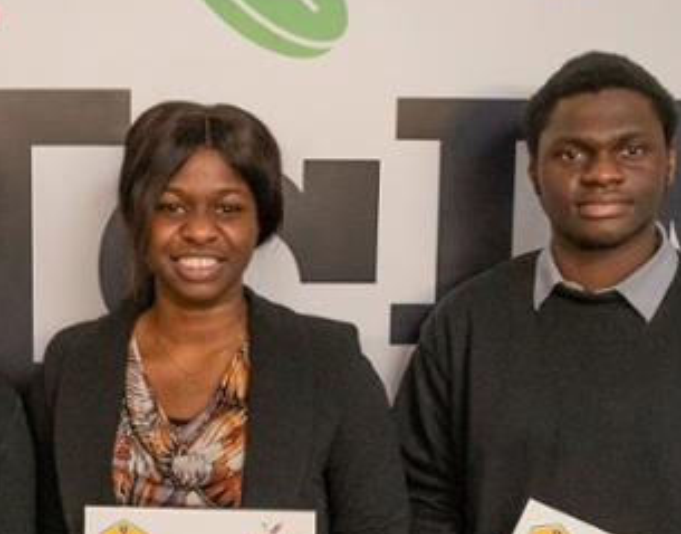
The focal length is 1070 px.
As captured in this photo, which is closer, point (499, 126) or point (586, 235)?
point (586, 235)

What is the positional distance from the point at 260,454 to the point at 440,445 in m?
0.37

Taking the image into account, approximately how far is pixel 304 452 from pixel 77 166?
2.46 feet

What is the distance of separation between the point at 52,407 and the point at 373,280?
684 millimetres

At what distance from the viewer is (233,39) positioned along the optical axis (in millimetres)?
1985

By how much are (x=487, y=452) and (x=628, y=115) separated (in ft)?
1.80

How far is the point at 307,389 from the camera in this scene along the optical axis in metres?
1.58

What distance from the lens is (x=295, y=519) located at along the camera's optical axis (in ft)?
4.78

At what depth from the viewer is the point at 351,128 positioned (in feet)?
6.60

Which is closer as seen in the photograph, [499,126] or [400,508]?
[400,508]

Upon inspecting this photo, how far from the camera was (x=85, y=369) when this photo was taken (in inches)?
62.2

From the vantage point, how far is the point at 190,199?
1.58 meters

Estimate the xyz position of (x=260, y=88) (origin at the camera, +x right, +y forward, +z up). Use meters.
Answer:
(-0.15, 1.99, 0.32)

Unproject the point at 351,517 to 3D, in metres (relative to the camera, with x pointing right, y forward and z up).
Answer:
(0.02, 1.60, -0.38)

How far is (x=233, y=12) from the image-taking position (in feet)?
6.51

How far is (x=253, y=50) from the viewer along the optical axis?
1989mm

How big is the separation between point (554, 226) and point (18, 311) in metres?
0.96

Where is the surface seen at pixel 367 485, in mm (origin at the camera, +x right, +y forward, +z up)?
(40, 1599, -330)

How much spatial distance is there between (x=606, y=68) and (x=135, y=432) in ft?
3.01

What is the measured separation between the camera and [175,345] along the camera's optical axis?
1.63 meters
